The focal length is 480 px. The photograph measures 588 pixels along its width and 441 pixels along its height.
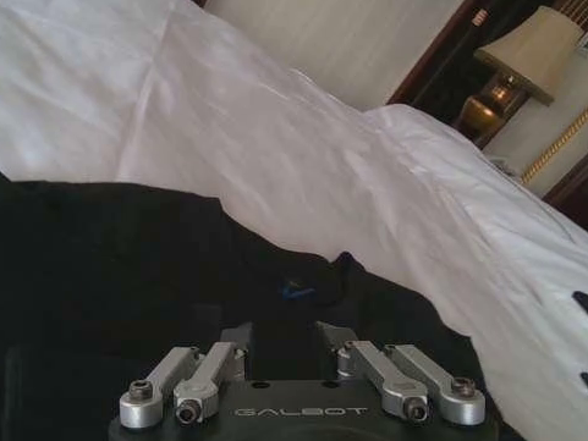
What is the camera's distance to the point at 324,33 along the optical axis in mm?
3365

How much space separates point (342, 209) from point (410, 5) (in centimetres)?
318.5

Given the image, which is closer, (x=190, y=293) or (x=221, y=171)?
(x=190, y=293)

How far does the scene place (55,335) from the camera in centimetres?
21.5

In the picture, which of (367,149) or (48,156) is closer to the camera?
(48,156)

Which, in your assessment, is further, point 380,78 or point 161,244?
point 380,78

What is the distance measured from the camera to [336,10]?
329.8 cm

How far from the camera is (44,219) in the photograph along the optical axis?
0.26m

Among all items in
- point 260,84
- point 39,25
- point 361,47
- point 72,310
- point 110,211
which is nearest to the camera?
point 72,310

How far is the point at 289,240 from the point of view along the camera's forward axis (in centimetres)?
47.6

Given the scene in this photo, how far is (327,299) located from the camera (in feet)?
1.42

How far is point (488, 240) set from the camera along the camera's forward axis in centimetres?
108.7

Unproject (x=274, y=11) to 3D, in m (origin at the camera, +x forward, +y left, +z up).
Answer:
(3.219, 0.133, 1.390)

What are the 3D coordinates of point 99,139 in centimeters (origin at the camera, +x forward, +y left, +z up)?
(38.5, 15.9, 6.6)

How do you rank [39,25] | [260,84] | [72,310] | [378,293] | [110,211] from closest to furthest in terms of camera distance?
[72,310] → [110,211] → [378,293] → [39,25] → [260,84]

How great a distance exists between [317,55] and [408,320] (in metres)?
3.21

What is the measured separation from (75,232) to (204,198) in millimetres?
130

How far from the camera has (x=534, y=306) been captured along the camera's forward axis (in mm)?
856

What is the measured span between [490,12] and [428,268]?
10.746 feet

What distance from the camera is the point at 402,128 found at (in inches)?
62.56

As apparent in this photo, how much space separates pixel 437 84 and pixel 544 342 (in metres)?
3.13

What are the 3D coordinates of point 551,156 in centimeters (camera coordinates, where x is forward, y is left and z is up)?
(230.5, -118.6, 29.3)

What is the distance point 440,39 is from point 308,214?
130.13 inches
